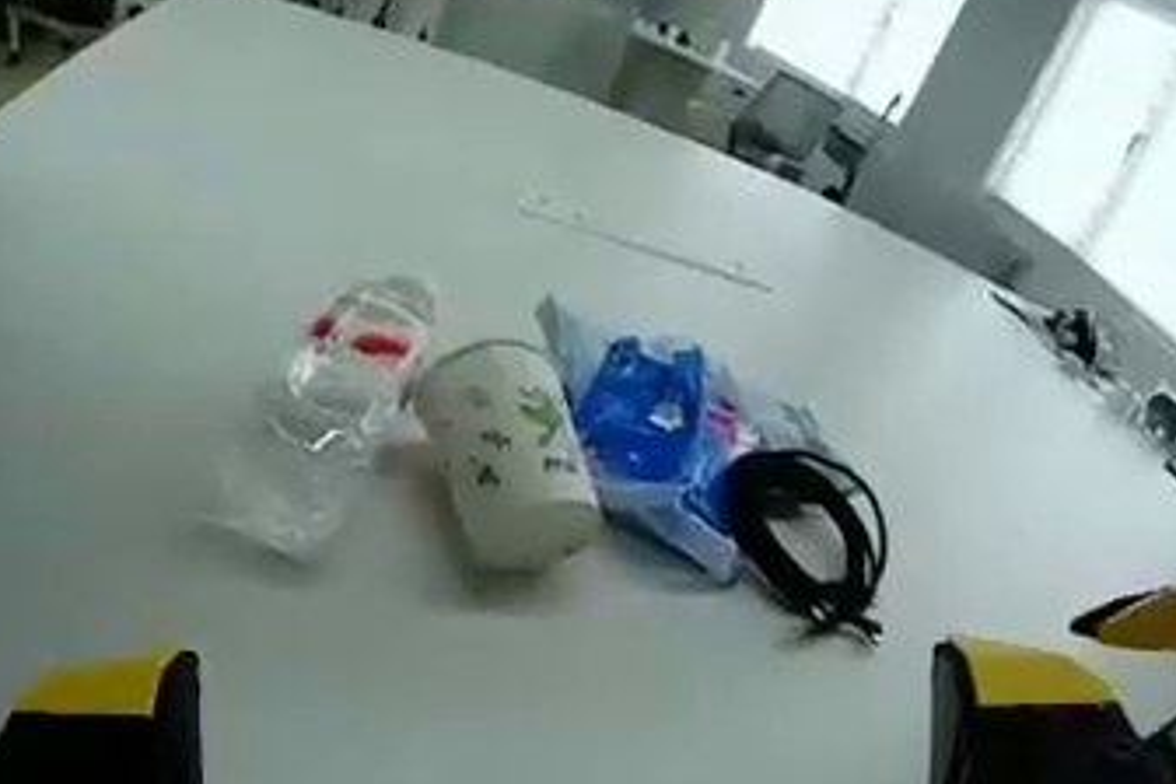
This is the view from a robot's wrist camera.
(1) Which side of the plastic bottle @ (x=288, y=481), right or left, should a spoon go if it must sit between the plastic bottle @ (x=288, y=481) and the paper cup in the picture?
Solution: right
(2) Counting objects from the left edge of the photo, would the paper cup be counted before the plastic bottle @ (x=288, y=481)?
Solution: no
